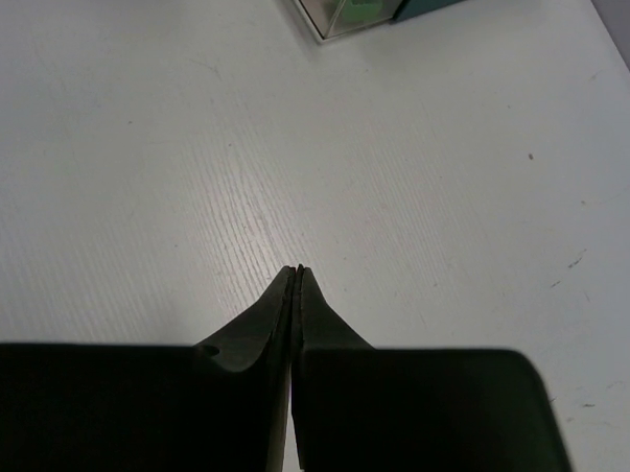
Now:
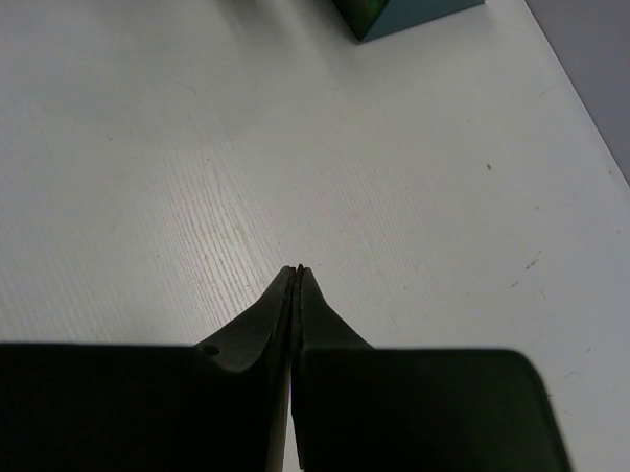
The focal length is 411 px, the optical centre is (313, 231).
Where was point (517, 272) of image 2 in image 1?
[558, 270]
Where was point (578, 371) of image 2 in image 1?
[623, 380]
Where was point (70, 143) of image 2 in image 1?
[89, 127]
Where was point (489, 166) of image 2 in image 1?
[531, 156]
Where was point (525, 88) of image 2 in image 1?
[573, 71]
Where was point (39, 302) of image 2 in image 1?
[55, 290]
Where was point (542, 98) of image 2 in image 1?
[592, 82]
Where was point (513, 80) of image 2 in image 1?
[560, 63]
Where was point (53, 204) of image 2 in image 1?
[71, 189]
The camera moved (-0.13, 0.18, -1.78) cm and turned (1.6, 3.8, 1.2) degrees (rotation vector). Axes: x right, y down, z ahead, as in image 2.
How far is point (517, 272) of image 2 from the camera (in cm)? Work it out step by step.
Match in image 1: (558, 270)
Lens distortion: small
Without the rotation = (558, 270) rotated by (-1.6, -3.8, -1.2) degrees = (524, 275)
Parallax in x = 524 - 517 = 7 px, too small to triangulate
Estimated depth: about 41.3 cm
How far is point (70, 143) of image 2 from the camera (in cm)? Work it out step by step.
Match in image 1: (89, 127)
Lens distortion: small
Without the rotation = (89, 127) rotated by (-1.6, -3.8, -1.2) degrees = (52, 140)
Parallax in x = 52 - 70 = -18 px
Pixels from centre = 52 - 313 = -261 px
Depth = (focal length * move right - pixels from centre * move ahead) / parallax = (411 * (-0.13) - (-261) * (-1.78)) / (-18) = (-53.43 - 464.58) / (-18) = -518.01 / (-18) = 28.8 cm
